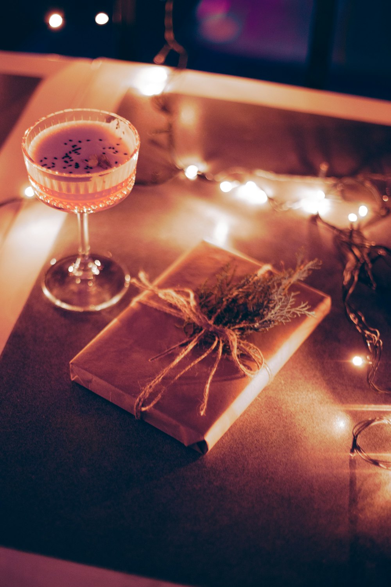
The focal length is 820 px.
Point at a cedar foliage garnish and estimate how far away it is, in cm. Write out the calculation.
Position in the image: (254, 299)
Opposite edges: (184, 326), (319, 267)
Size in the image = sqrt((319 - 184)**2 + (326 - 267)**2) = 147 px
True size ~ 11.5 cm
Depth = focal length * true size / size in the image = 820 * 11.5 / 147 = 64.1 cm
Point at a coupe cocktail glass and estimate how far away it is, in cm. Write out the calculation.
Position in the image: (81, 189)
Opposite edges: (79, 108), (86, 309)
Size in the image = sqrt((86 - 79)**2 + (309 - 108)**2) = 201 px
True size ~ 16.1 cm
Depth = focal length * true size / size in the image = 820 * 16.1 / 201 = 65.7 cm
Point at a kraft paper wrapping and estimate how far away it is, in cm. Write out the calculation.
Position in the image: (162, 332)
Opposite edges: (81, 384), (329, 308)
Size in the image = sqrt((329 - 81)**2 + (384 - 308)**2) = 259 px
True size ~ 19.6 cm
Depth = focal length * true size / size in the image = 820 * 19.6 / 259 = 62.1 cm
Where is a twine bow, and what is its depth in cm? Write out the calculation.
Position in the image: (204, 326)
Opposite edges: (139, 273), (250, 375)
Size in the image = sqrt((250 - 139)**2 + (375 - 273)**2) = 151 px
True size ~ 11.6 cm
Depth = focal length * true size / size in the image = 820 * 11.6 / 151 = 63.0 cm
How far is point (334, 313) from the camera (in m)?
0.690
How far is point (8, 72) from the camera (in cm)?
88.6
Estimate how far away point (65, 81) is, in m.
0.891
